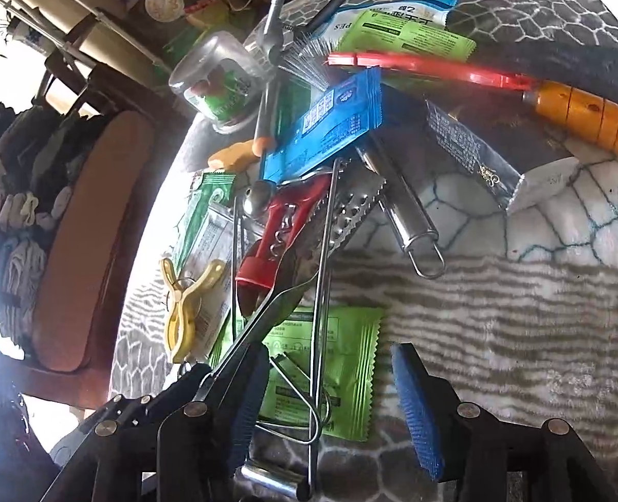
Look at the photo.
Input: Please determine how far apart the surface at x=345, y=388 and the surface at x=455, y=472 are. I need it in centimeters. A rough figure will do. Say it as you would aloud.
Output: ten centimetres
Input: Please determine how far apart the surface at x=424, y=349 and the surface at x=508, y=266 are. I need it in centimeters. A rough figure will do. Say it as you would aloud.
Output: six centimetres
Input: Please determine how far apart the surface at x=276, y=476 and the surface at x=280, y=404 are. I need it in centimeters. A rough figure will do. Say it as you would aloud.
Output: four centimetres
Input: Please tell me the depth of the surface at x=276, y=476 as seen from the camera. I need it in centimeters. A rough figure will do. Say it as you would aloud.
Output: fourteen centimetres
Input: The surface at x=455, y=472 or the surface at x=345, y=388, which one's closer?
Output: the surface at x=455, y=472
Input: Camera-wise, the surface at x=280, y=404 or the surface at x=508, y=266, which is closer?
Output: the surface at x=508, y=266
